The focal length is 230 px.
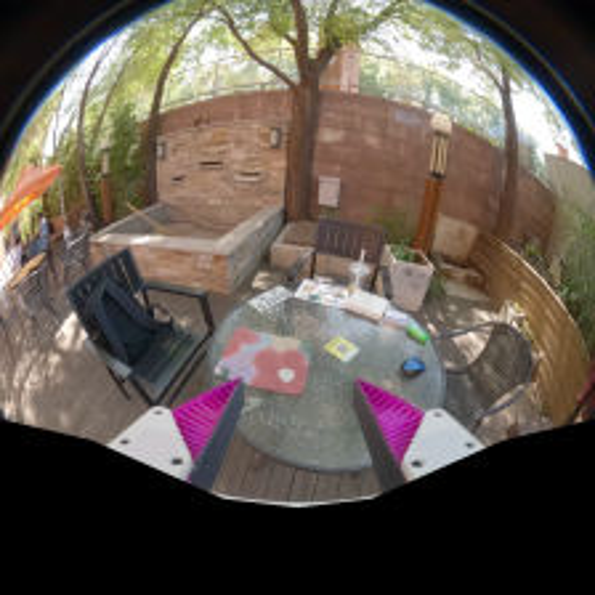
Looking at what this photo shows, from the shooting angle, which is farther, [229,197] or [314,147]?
[229,197]

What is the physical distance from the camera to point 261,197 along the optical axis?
3.36 metres

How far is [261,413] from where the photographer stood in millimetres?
516

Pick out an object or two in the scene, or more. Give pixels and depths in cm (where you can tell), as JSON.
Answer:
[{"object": "round glass table", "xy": [325, 399]}, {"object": "small dark mouse", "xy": [413, 365], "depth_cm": 63.1}, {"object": "red-patterned mat", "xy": [261, 357], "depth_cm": 66.7}]

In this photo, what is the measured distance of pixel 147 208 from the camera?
3.34 m

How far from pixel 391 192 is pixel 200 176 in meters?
3.12

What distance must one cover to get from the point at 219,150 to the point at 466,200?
13.439 ft

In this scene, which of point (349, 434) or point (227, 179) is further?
point (227, 179)

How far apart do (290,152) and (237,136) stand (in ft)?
2.97

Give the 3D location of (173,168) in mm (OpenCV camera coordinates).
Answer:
(-2197, -2273, 3219)

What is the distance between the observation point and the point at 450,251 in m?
3.17

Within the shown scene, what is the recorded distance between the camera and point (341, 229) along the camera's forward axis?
152.2cm

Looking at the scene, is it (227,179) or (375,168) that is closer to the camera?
(375,168)

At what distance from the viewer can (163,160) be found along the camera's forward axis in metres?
3.13

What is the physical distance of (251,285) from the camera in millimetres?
2304

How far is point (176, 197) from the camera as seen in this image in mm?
3540

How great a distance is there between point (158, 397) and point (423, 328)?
1123mm

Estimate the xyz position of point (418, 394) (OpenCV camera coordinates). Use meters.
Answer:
(0.355, 0.288, 0.574)
